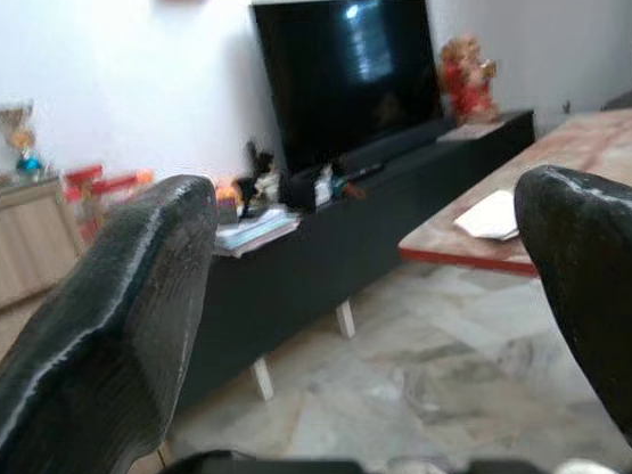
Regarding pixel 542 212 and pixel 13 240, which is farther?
pixel 13 240

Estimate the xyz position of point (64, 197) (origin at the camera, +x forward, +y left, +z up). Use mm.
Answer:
(786, 434, 68)

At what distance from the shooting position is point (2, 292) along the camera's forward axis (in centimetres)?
74.4

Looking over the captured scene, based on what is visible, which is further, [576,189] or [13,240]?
[13,240]

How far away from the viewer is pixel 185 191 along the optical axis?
0.081 metres

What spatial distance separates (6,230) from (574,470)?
2.819 ft

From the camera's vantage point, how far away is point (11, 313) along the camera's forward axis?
29.86 inches

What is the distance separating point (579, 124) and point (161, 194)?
3.835ft

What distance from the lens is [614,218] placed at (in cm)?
7.0

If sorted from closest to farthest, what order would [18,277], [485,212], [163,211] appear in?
[163,211], [485,212], [18,277]

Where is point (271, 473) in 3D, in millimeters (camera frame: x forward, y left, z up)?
(55, 5, -28)

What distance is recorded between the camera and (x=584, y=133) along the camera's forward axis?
3.132ft

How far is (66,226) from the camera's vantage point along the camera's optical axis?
792mm

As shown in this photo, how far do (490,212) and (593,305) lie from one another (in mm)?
563

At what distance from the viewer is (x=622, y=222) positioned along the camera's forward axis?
0.226 ft

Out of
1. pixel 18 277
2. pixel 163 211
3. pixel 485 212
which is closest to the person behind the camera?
pixel 163 211

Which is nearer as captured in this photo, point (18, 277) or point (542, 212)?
point (542, 212)

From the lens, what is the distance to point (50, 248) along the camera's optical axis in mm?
781

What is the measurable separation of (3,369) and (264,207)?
124.8cm

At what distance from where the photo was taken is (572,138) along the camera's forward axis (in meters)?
0.948

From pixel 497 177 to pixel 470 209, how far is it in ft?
0.656

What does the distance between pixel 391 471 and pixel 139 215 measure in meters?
0.054

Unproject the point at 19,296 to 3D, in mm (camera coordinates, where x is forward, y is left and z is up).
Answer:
(761, 490, -99)
